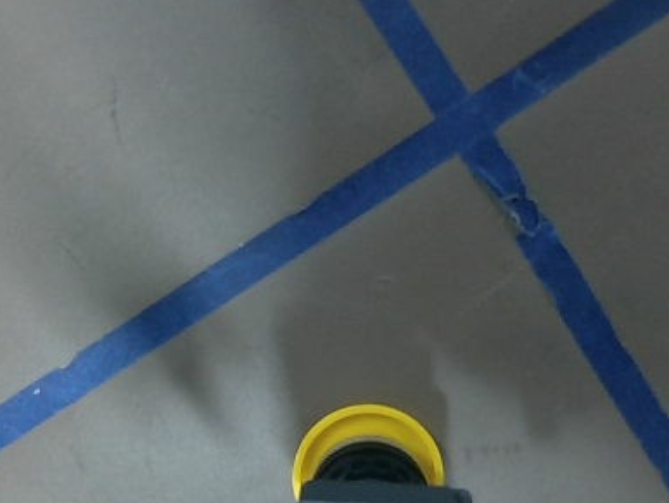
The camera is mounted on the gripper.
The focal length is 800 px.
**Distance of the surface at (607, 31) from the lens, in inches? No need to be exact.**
It's roughly 8 inches from the lens.

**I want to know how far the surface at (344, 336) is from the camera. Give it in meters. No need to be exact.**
It's roughly 0.21 meters from the lens.

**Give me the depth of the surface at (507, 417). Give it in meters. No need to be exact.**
Somewhere near 0.21 meters.

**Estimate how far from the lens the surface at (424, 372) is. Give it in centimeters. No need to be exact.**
It's 21 centimeters away.

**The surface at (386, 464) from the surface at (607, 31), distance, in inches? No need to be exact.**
The distance is about 5 inches.

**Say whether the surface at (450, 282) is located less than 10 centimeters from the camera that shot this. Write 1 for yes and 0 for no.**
0

